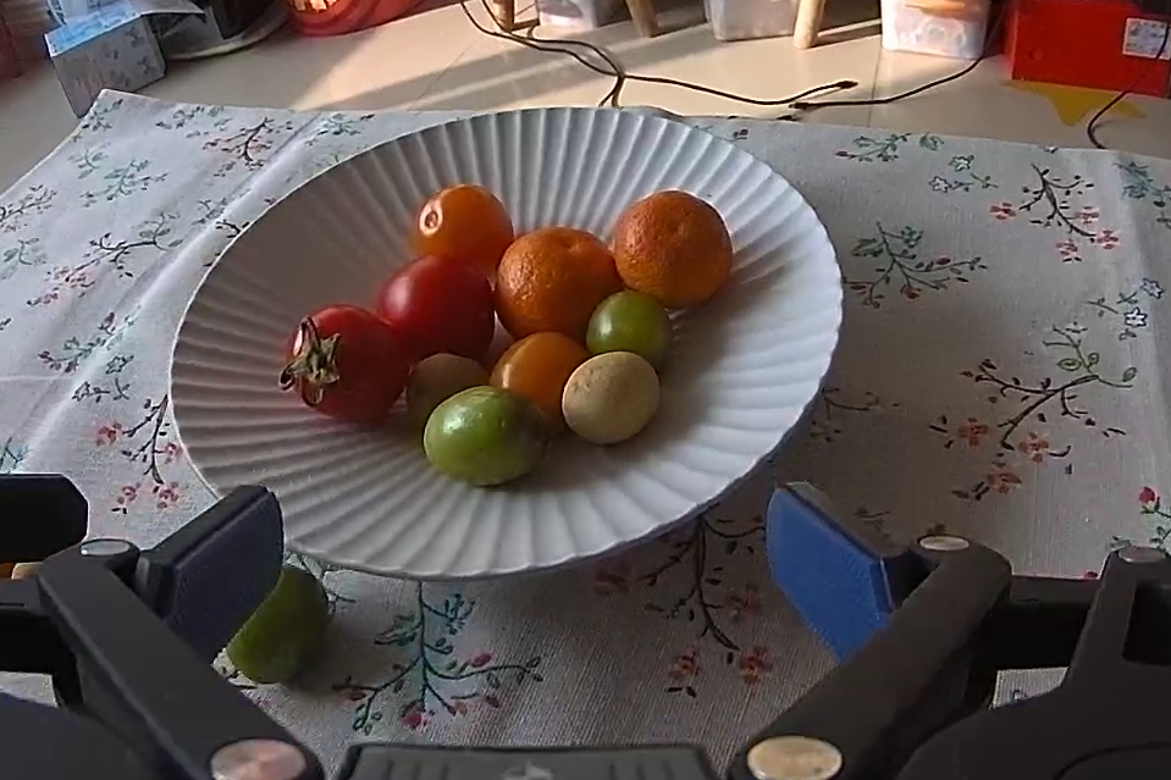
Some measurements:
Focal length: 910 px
If the white fluted paper plate at (364, 501) gets towed away from the middle of the image, which side goes last, right or left?
A: left B: right
Answer: B
If the mandarin at (669, 242)'s image x-coordinate (increasing rightward) were mistakenly reported using the green fruit at (486, 435)'s, would the value be too small or too large?
A: too large B: too small
Answer: B
If the white fluted paper plate at (364, 501) were knocked straight sideways toward the farther of the photo's left and right edges, which edge would it head for, left or right?
A: right B: left
Answer: A
From the camera's view, which side of the green fruit at (486, 435) should I push, left or right, to slide it away from the mandarin at (669, 242)?
A: right B: left
Answer: A
